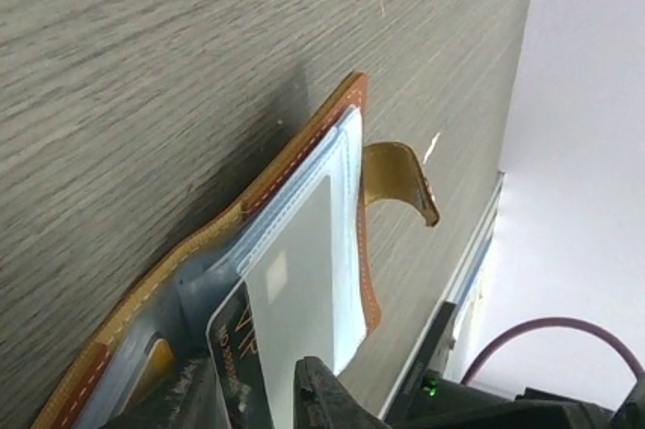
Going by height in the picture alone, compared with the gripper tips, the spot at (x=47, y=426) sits lower.
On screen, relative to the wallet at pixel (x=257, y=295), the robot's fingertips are lower.
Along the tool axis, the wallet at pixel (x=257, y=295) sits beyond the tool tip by 1.4 cm.
